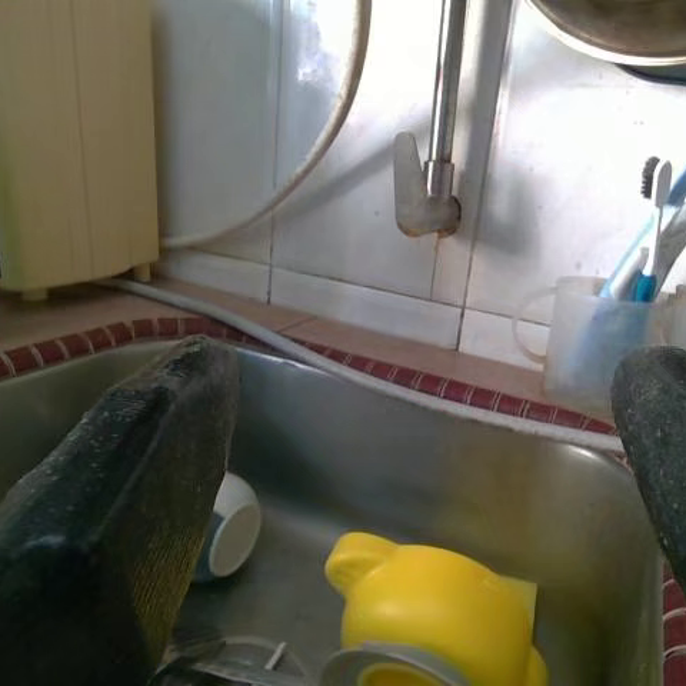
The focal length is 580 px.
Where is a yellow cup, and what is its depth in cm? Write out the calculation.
Position in the image: (435, 600)
Opposite edges: (328, 579), (530, 638)
Size in the image = √((530 − 328)² + (638 − 579)²) = 210 px
Physical size ≈ 11.5 cm
Depth = focal length × physical size ÷ size in the image = 580 × 11.5 ÷ 210 = 31.8 cm
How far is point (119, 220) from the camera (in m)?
0.503
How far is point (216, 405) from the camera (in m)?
0.087
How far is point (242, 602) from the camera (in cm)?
40.1
